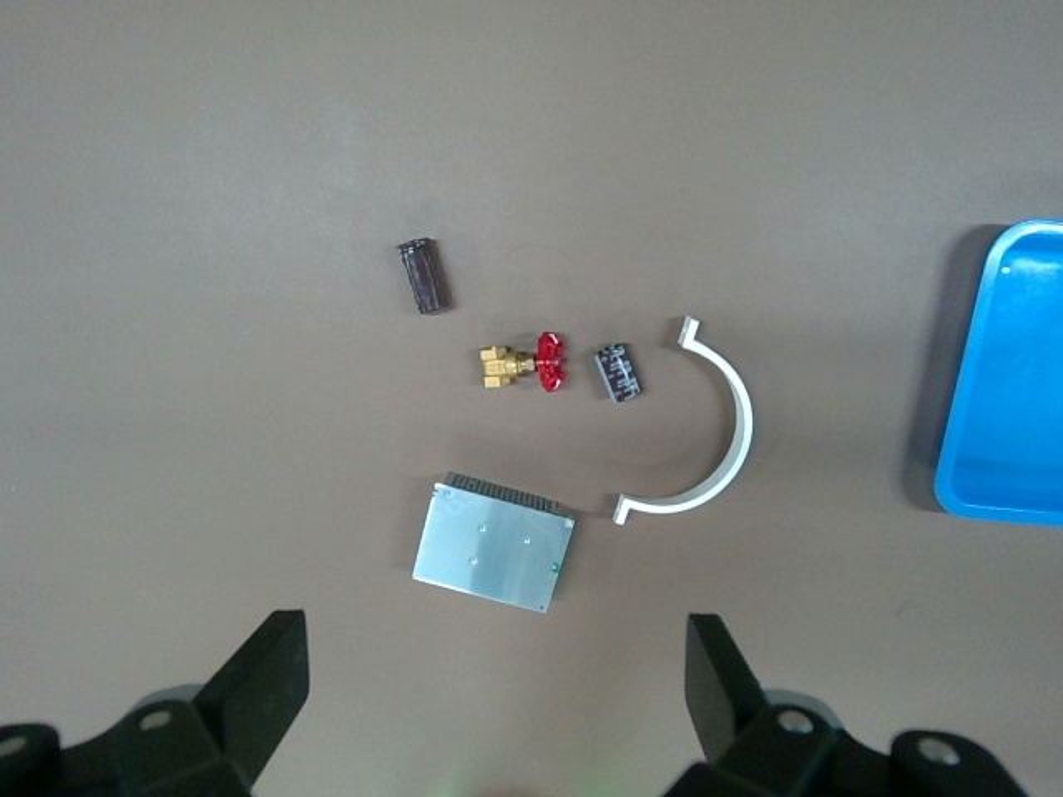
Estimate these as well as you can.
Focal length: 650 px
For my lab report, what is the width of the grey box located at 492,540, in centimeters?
12.9
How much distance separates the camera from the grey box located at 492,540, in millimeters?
586
